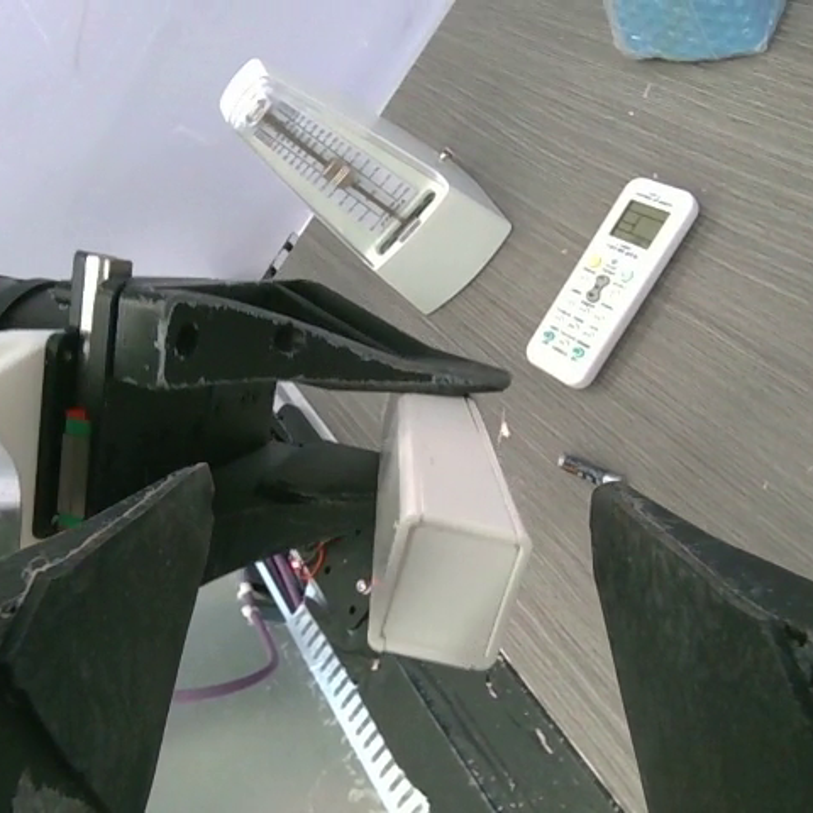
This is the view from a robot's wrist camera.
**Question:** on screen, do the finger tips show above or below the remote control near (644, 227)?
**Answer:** below

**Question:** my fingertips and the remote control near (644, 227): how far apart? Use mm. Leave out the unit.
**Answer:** 342

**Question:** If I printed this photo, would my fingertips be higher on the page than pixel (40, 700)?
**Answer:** yes

